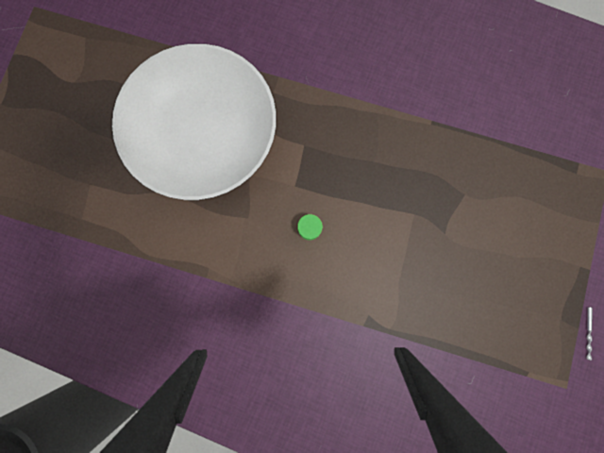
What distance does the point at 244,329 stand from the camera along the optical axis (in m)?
0.347

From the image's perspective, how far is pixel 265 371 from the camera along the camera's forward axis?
1.121 ft

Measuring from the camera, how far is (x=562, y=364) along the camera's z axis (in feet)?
1.127

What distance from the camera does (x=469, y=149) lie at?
370 mm

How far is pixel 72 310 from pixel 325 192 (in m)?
0.294

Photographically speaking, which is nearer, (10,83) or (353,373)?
(353,373)

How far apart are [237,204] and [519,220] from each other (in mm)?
306

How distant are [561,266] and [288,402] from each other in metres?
0.321

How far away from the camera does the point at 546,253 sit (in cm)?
35.7

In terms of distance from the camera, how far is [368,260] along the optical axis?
1.166 ft

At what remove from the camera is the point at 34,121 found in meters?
0.372

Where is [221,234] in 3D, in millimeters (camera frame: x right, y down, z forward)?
(-87, 9, 358)

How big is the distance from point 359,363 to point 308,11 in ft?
1.306

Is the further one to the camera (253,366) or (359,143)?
(359,143)

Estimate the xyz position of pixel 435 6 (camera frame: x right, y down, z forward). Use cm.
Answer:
(15.7, -25.8, 39.1)

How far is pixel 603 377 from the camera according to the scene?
343 mm
